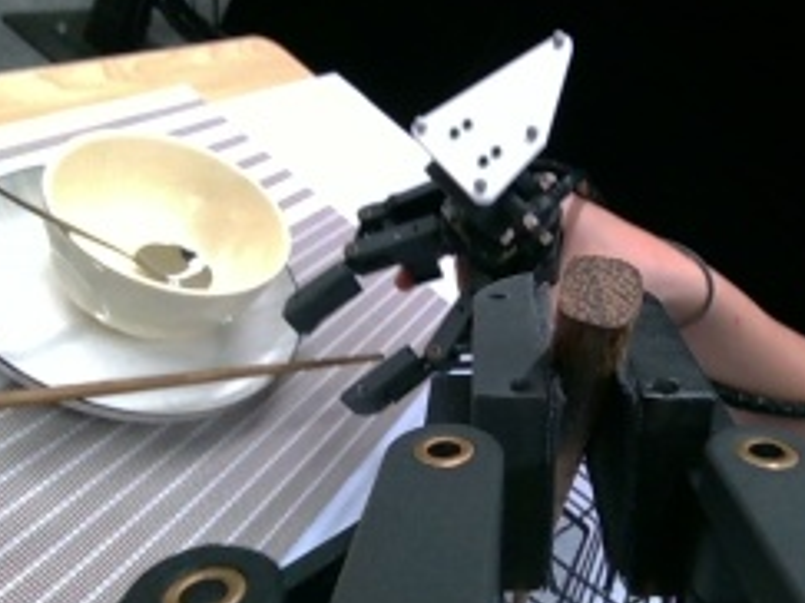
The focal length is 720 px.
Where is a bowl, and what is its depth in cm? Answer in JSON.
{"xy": [144, 190], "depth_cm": 40.4}
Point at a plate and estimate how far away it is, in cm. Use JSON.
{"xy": [44, 342], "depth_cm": 35.0}
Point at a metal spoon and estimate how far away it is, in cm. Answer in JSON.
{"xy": [167, 260], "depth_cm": 39.8}
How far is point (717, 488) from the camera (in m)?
0.07
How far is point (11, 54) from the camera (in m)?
1.48
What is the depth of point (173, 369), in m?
0.38
